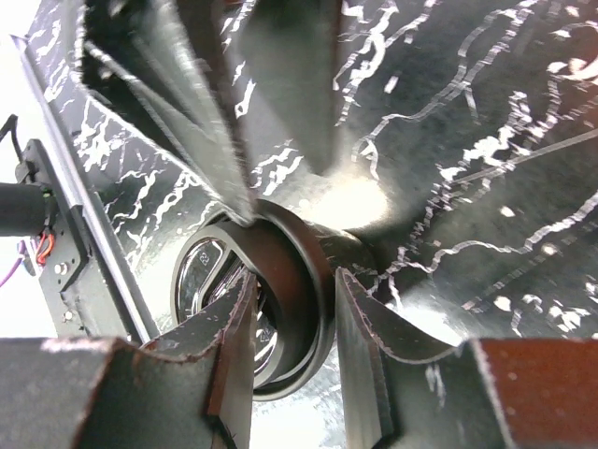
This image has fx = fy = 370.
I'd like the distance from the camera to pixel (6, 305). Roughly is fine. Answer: Approximately 52 cm.
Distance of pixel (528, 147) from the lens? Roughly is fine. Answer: Approximately 19 cm.
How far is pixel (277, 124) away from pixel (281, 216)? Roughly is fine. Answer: Approximately 15 cm.
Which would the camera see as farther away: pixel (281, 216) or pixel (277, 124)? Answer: Pixel (277, 124).
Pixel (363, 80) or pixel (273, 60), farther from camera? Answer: Pixel (363, 80).
